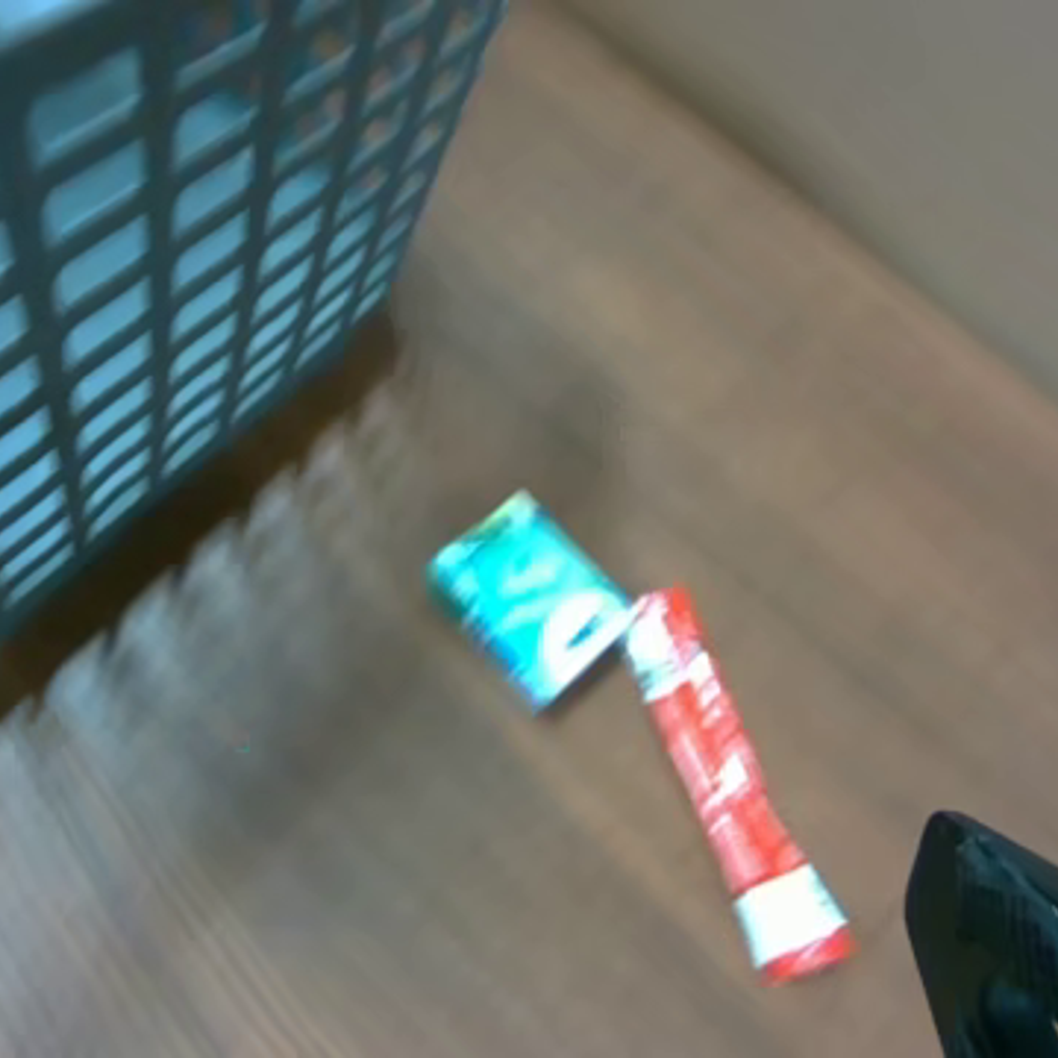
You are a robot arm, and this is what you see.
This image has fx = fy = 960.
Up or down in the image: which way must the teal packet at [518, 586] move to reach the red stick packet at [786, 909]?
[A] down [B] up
[A]
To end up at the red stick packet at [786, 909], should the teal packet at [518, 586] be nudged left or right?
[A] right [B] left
[A]
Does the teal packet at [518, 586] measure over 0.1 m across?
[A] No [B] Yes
[A]
